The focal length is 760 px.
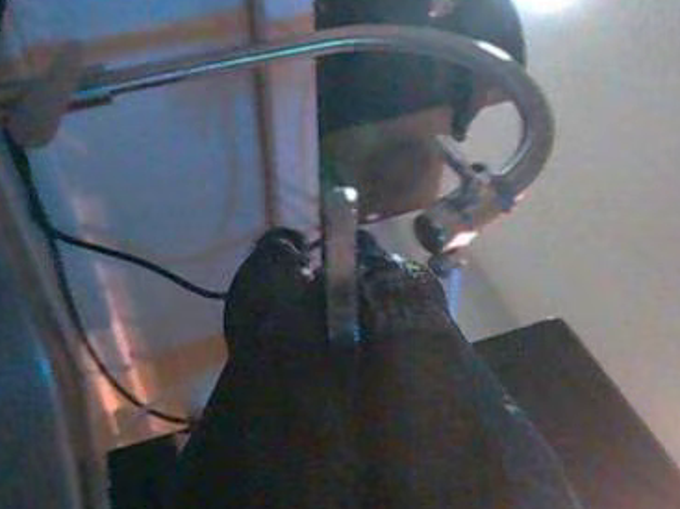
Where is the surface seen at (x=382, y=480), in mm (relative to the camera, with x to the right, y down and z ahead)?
(4, 20, 66)

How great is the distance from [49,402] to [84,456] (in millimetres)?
52

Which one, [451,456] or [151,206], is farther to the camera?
[151,206]

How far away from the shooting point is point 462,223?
1.381 ft

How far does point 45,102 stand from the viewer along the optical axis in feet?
1.412

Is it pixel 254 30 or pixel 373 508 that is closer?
pixel 373 508

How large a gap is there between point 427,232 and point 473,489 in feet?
1.221

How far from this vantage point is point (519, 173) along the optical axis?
42.0cm

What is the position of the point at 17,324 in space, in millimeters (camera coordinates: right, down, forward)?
(-224, 49, 505)

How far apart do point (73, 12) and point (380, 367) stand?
45.6 centimetres

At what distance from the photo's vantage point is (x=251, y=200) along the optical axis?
25.33 inches

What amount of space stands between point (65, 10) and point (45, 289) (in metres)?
0.199

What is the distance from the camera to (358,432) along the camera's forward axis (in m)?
0.070

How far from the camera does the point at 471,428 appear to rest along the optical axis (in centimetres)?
6.8

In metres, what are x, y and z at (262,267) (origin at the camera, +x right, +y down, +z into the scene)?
(-0.010, 0.002, 0.092)

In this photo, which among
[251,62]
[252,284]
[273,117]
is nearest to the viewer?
[252,284]

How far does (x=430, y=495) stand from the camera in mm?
64

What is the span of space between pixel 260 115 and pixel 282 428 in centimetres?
52.9

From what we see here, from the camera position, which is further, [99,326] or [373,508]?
[99,326]

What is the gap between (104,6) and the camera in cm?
46.7

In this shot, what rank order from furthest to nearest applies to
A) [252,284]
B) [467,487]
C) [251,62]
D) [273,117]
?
[273,117] > [251,62] > [252,284] > [467,487]

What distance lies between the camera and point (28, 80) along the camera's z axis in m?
0.437

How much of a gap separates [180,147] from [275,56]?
0.454ft
